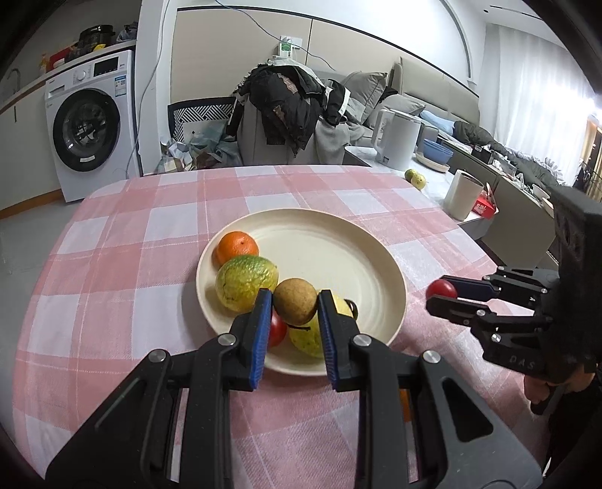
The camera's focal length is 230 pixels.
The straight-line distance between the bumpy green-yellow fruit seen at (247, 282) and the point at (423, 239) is 33 cm.
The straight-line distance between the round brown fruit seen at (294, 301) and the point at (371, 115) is 192 cm.
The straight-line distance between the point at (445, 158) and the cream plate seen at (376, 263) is 123 cm.
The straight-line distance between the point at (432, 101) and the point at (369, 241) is 316 cm.
